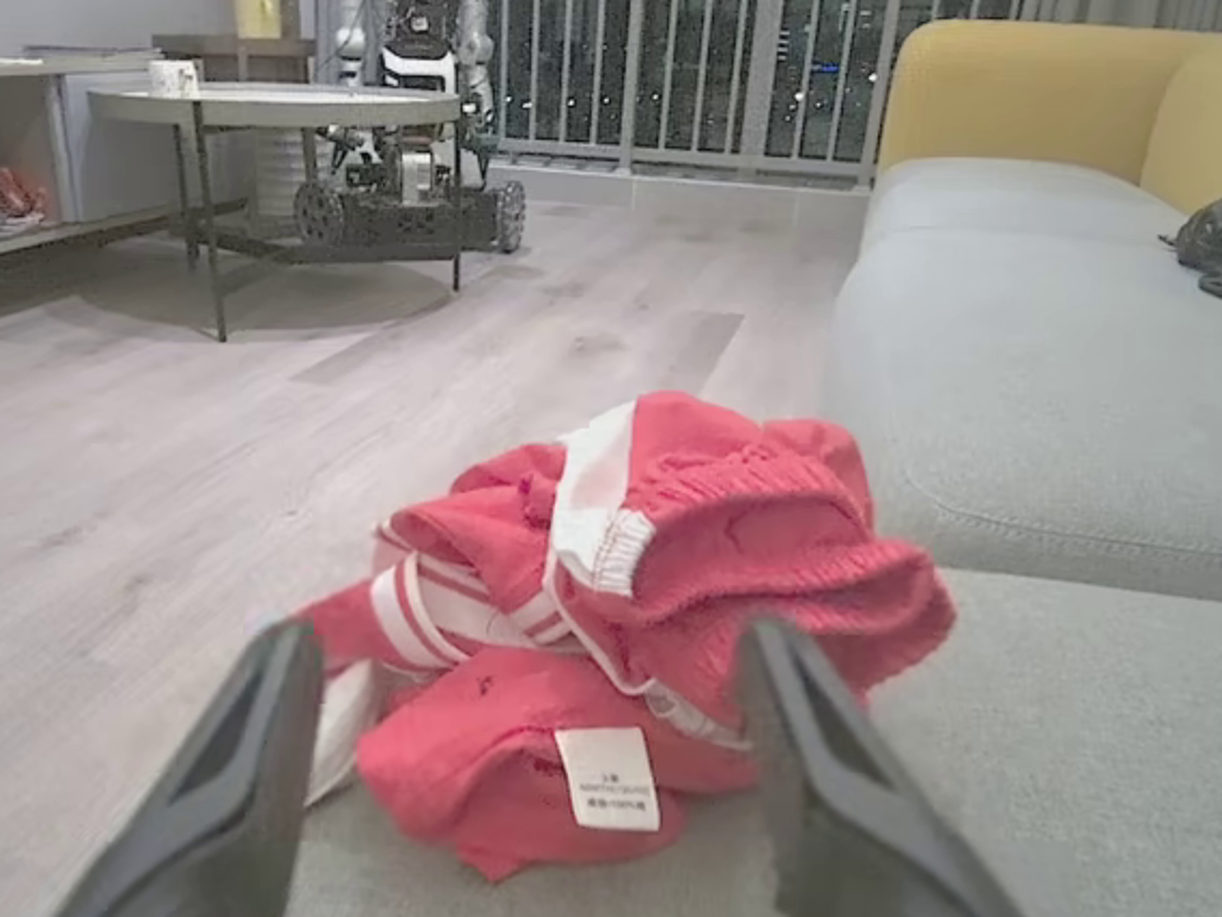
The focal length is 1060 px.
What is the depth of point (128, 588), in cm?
122.7
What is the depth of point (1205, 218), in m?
1.225
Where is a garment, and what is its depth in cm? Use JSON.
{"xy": [573, 582], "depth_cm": 29.3}
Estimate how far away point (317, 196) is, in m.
2.909
